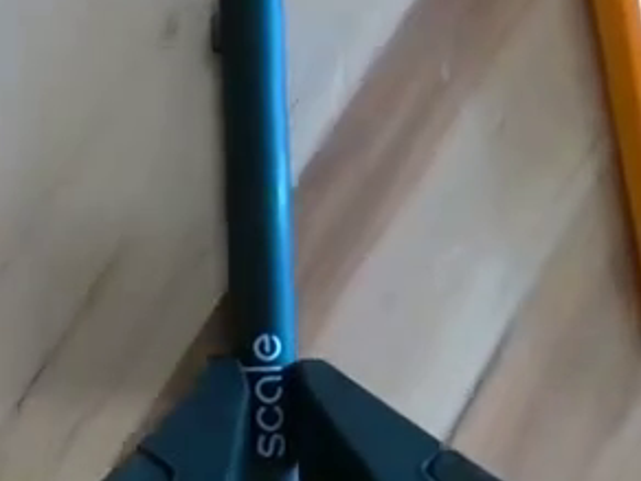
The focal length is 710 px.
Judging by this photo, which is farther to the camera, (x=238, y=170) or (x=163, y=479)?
(x=238, y=170)

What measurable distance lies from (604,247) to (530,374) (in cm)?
2.6

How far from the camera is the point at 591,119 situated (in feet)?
0.432

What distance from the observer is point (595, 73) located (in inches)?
5.21

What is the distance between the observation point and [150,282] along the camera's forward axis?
0.109 m

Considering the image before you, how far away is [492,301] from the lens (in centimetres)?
12.5

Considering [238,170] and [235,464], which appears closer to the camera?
[235,464]

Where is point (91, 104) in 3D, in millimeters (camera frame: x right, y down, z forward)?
(-36, -21, 107)

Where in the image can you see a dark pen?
[255,179]

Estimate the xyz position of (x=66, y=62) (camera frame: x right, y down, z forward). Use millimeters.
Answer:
(-39, -28, 106)

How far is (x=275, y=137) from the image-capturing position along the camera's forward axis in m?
0.101

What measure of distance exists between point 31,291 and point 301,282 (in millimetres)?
43

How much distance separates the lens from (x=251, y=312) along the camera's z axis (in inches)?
3.82

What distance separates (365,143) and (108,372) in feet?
0.181

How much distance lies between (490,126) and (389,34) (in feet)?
0.076

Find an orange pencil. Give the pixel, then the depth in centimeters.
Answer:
[633,113], 12.9 centimeters

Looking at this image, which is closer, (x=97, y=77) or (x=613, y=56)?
(x=97, y=77)

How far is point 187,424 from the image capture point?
78 mm

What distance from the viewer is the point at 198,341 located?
0.110 metres
